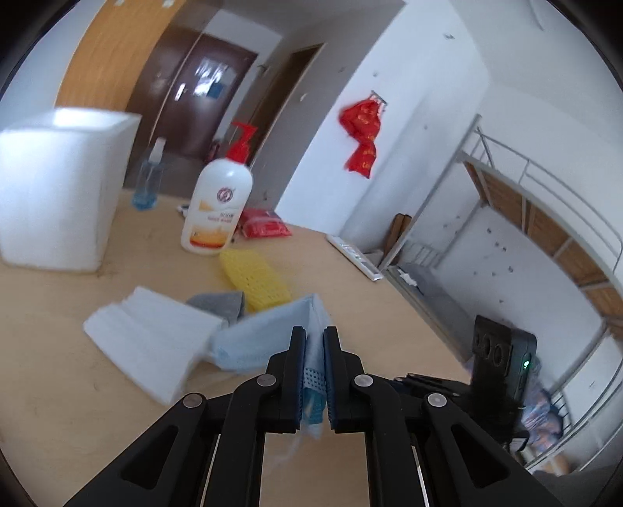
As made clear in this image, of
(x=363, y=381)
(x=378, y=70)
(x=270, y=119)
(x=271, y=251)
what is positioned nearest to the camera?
(x=363, y=381)

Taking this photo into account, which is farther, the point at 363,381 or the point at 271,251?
the point at 271,251

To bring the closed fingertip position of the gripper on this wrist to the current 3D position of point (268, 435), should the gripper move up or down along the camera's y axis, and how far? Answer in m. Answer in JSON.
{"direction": "down", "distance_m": 0.109}

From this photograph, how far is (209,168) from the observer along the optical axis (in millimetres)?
260

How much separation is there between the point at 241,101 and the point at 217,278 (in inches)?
153.47

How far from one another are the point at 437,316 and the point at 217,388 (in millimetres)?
1642

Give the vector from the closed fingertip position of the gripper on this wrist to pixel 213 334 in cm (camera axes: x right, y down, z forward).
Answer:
(-7.9, 1.6, 4.5)

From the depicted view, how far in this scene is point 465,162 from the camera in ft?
4.259

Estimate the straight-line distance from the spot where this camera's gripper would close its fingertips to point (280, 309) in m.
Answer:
0.031

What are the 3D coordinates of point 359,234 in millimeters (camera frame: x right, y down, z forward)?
(473, -373, 2383)

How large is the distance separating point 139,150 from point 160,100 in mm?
905

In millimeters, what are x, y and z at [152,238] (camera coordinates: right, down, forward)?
(-240, -50, 297)

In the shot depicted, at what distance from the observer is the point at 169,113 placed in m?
2.567

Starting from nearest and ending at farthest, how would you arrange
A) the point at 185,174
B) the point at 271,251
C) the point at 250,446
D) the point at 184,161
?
the point at 250,446
the point at 271,251
the point at 185,174
the point at 184,161

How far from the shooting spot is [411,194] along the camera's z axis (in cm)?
234.0

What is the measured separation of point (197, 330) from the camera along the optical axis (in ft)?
0.580

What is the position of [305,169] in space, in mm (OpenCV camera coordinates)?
(-51, -734, 1626)

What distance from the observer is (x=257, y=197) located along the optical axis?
1981mm

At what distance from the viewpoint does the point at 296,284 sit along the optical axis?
400 mm

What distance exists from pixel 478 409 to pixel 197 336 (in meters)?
0.251

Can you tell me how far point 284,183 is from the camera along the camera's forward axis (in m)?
1.688

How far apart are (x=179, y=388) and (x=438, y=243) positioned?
2.607 m

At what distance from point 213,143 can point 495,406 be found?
4153 millimetres

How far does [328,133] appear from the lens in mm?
1494

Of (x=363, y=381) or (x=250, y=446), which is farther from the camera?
(x=363, y=381)

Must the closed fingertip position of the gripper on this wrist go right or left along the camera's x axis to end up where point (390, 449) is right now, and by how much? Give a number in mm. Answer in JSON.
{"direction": "right", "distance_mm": 20}

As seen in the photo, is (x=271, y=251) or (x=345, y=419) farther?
(x=271, y=251)
